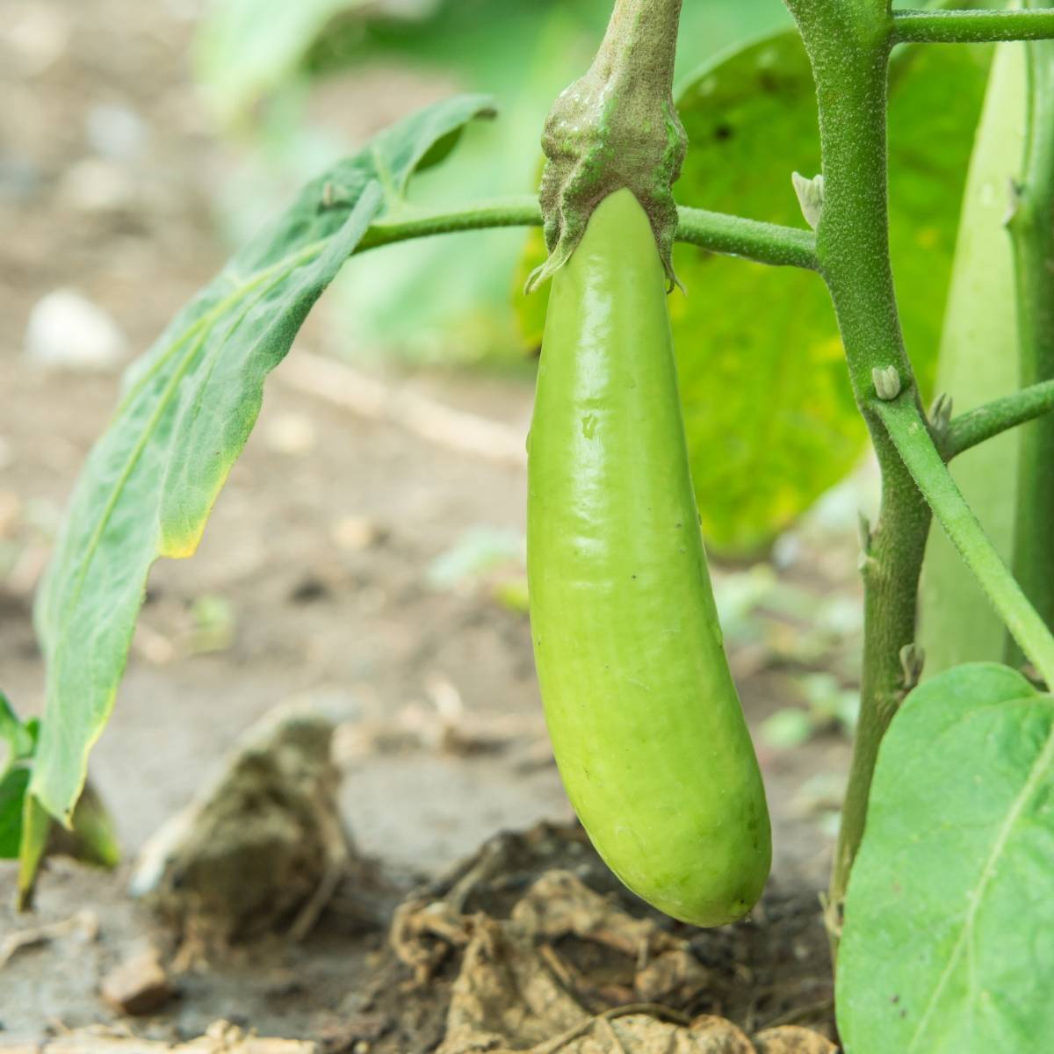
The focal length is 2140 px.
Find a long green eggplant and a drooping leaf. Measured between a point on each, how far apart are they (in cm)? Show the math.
Long green eggplant: pixel (632, 595), depth ≈ 41.4 cm
Drooping leaf: pixel (193, 433), depth ≈ 46.8 cm
Offset across the image ≈ 9.9 cm
Depth offset = 46.8 − 41.4 = 5.4 cm
Distance = √(offset across the image² + depth offset²) = √(9.9² + 5.4²) = 11.3 cm
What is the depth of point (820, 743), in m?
0.83
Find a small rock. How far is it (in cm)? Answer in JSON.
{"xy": [253, 838], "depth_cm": 62.8}
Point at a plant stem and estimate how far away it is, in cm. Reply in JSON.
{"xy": [687, 230], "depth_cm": 45.5}
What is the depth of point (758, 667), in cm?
91.2
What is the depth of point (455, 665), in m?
0.90
